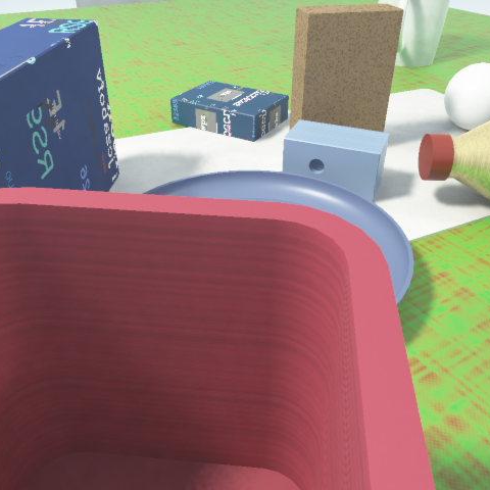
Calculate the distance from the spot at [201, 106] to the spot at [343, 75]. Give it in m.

0.127 m

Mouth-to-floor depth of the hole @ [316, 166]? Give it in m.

0.005 m

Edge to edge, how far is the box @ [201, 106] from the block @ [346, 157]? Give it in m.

0.054 m

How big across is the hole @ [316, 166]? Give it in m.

0.011 m

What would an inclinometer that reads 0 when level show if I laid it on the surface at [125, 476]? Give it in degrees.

0 deg

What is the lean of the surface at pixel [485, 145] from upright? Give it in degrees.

42 deg

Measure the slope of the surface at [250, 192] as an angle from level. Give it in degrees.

28 deg

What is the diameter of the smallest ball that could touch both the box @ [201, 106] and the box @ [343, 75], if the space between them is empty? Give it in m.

0.028 m

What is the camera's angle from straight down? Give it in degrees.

56 deg

